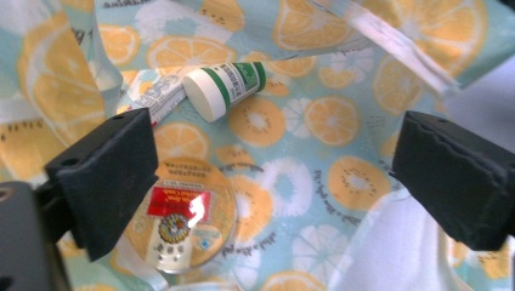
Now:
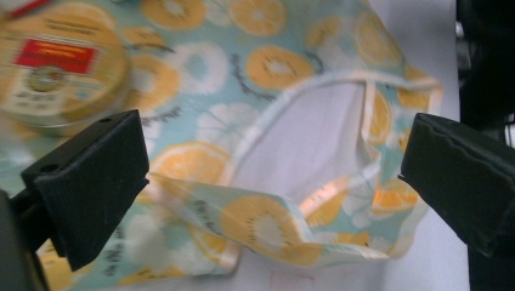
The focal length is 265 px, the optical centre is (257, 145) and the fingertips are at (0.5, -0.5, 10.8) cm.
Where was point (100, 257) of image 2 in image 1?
out of view
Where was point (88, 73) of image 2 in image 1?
[205, 219]
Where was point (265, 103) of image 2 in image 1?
[352, 228]
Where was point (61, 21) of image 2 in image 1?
[177, 164]
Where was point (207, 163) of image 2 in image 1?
out of view
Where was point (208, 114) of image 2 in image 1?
[300, 239]
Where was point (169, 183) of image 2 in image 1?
out of view
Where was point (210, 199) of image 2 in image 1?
out of view
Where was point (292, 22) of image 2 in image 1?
[364, 127]
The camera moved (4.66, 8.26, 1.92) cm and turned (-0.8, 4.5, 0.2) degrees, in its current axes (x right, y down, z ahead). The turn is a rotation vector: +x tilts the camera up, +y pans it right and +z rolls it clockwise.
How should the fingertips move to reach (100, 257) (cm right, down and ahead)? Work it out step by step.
Same point in image 1: out of view, so can't triangulate
Depth by eye ≈ 11.7 cm
Right of the camera = (x - centre x) × depth / focal length = (100 - 257) × 11.7 / 265 = -6.9 cm
Down from the camera = (y - centre y) × depth / focal length = (257 - 145) × 11.7 / 265 = 4.9 cm
From the fingertips = (right, down, depth) - fingertips = (-6.9, 4.9, 11.7) - (0.5, -0.5, 10.8) = (-7.4, 5.4, 0.9) cm
If I closed now, would that point be between the fingertips? no
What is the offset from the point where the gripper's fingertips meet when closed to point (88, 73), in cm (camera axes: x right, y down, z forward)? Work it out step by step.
Same point in image 1: (205, 219)
Lens distortion: small
Without the rotation = (205, 219) rotated by (0.8, -4.5, -0.2) degrees = (184, 217)
Parallax in y = 217 - 73 = 144 px
Pixels from centre = 217 - 145 = 72 px
Depth = (focal length × move down - pixels from centre × move ahead) / parallax = (265 × 8.26 - 72 × 1.92) / 144 = (2188.9 - 138.24) / 144 = 2050.66 / 144 = 14.2 cm
Right of the camera ≈ -9.2 cm
Down from the camera ≈ -3.9 cm
From the fingertips = (right, down, depth) - fingertips = (-9.2, -3.9, 14.2) - (0.5, -0.5, 10.8) = (-9.7, -3.4, 3.4) cm
If I closed now, would that point be between the fingertips? no
